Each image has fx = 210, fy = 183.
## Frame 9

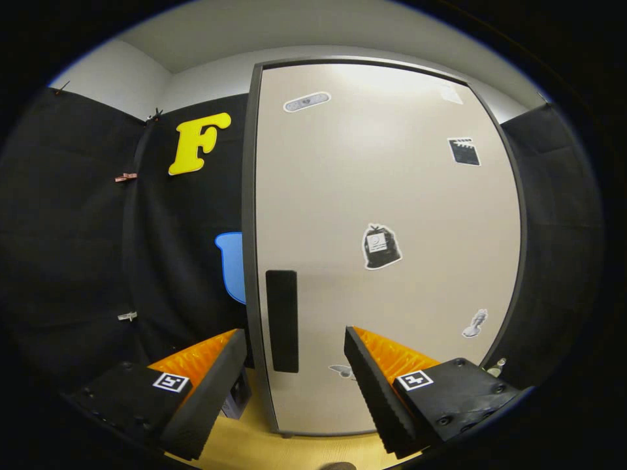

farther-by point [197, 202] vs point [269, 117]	46.2 cm
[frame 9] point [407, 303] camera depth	20.8 cm
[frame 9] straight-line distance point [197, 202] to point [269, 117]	59.2 cm
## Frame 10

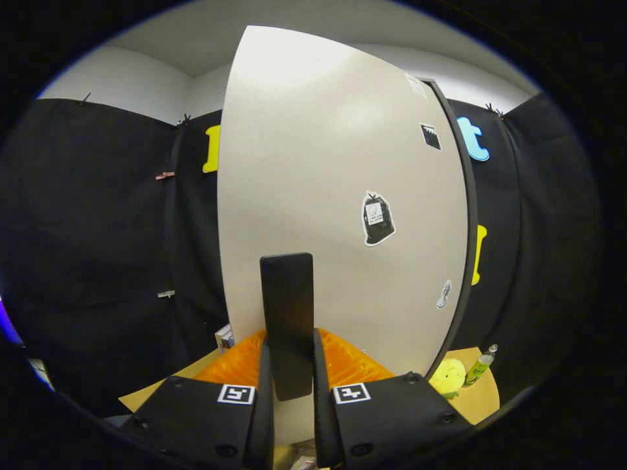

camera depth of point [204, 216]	88.5 cm
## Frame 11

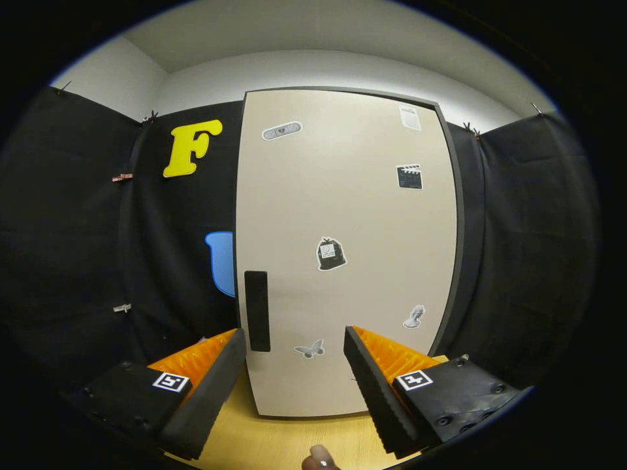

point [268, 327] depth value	30.3 cm
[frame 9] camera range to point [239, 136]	69.8 cm
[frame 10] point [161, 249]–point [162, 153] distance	58.9 cm
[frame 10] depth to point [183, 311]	87.4 cm
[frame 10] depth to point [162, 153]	85.1 cm
